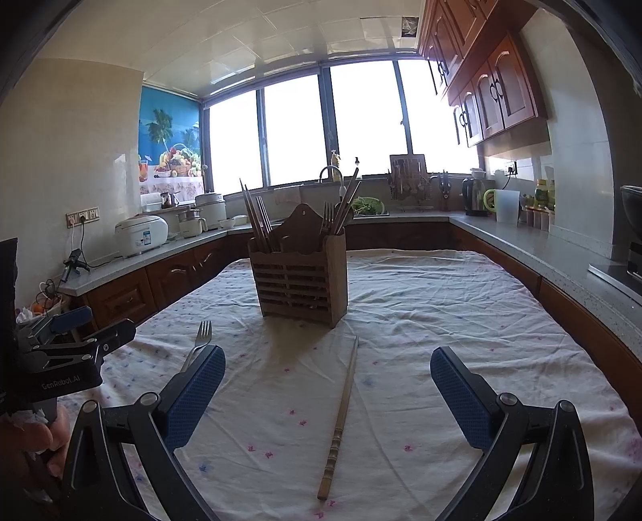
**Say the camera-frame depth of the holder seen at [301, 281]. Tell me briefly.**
The depth is 0.37 m.

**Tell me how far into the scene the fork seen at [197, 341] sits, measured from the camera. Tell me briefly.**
Its depth is about 0.35 m.

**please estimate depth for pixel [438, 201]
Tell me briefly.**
Pixel [438, 201] sits about 1.58 m away.

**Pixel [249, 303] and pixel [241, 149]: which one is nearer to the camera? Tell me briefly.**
Pixel [249, 303] is nearer.

